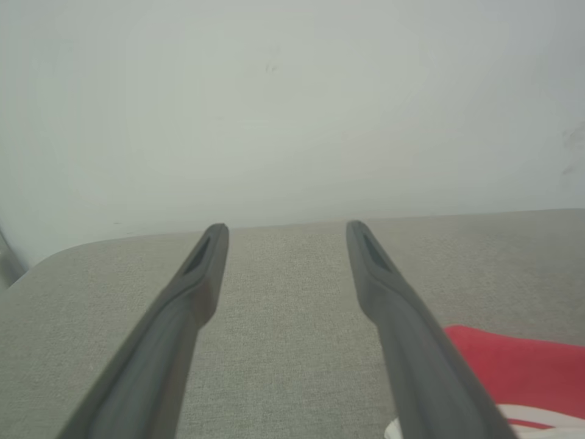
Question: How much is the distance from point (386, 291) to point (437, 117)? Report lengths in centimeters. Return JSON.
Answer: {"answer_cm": 68.0}

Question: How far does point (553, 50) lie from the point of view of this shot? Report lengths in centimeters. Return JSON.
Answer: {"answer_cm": 58.5}

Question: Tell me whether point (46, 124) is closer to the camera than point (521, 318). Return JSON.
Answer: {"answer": false}

